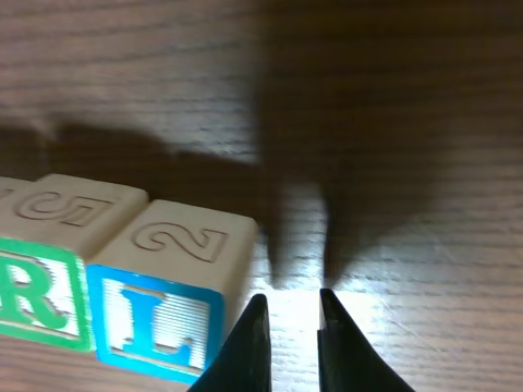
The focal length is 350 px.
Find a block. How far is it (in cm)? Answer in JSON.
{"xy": [22, 248], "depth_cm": 7.4}
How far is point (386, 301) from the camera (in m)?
0.101
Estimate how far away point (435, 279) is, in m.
0.096
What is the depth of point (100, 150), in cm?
9.4
